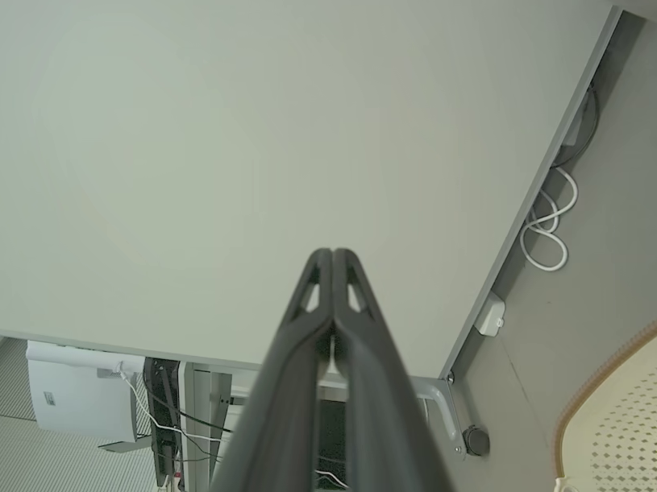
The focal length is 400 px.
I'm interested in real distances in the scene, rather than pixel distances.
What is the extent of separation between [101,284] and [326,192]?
54.3 cm

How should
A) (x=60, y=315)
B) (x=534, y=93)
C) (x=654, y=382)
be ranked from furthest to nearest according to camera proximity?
(x=60, y=315), (x=534, y=93), (x=654, y=382)

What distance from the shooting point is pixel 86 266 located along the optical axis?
33.10 inches

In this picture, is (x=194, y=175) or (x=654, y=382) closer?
(x=654, y=382)

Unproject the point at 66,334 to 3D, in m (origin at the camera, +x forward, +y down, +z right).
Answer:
(0.946, 0.213, -0.631)

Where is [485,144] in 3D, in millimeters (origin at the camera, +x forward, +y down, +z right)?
(704, -184, 284)

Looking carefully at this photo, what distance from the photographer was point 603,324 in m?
0.628

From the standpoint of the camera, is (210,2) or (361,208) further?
(361,208)

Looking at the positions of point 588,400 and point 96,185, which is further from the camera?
point 96,185

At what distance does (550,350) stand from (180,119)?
2.636 ft

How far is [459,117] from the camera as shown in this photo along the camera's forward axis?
678mm

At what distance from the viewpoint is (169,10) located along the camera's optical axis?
58.8 centimetres

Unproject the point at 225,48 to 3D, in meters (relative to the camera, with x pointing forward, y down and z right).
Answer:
(0.618, -0.313, -0.164)

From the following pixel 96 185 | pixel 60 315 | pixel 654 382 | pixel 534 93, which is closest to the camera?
pixel 654 382

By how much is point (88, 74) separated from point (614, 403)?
2.898ft

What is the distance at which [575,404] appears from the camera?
1.498 feet

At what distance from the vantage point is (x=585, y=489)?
17.77 inches

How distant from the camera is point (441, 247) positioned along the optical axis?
822 millimetres

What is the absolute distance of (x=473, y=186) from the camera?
2.458 feet

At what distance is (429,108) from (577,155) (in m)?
0.322

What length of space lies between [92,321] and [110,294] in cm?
10.4

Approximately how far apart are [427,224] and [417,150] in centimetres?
15.9

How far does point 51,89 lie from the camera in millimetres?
644
